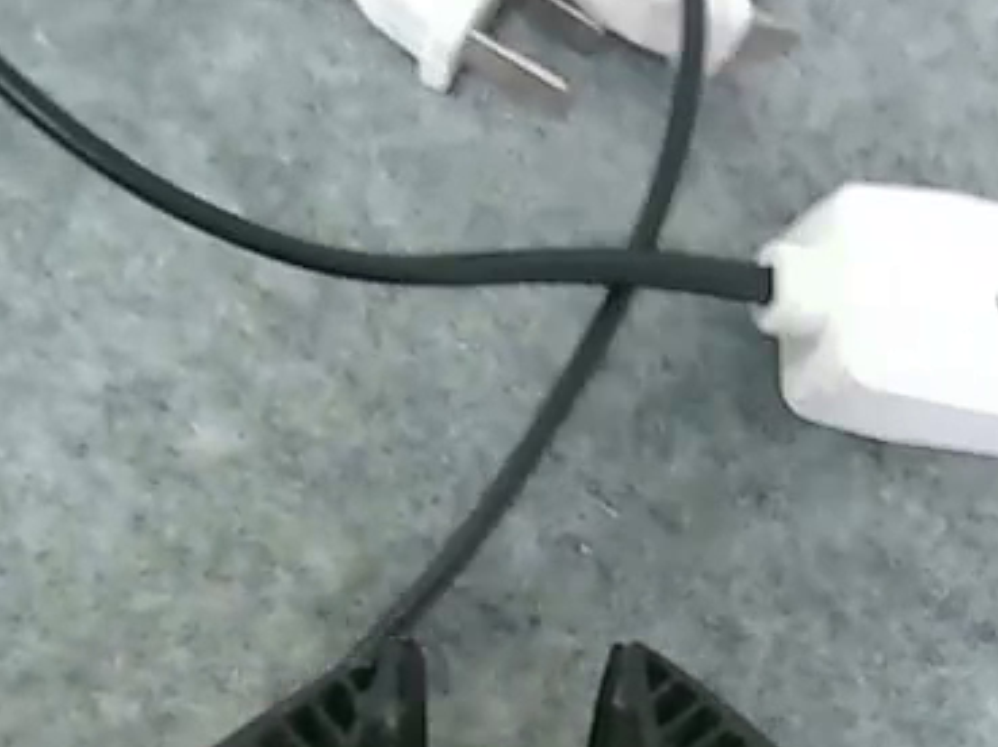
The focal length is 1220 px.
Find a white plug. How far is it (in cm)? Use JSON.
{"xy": [939, 320], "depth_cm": 15.6}
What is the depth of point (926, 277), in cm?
15.7
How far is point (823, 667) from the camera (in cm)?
16.7
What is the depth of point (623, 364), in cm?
17.0
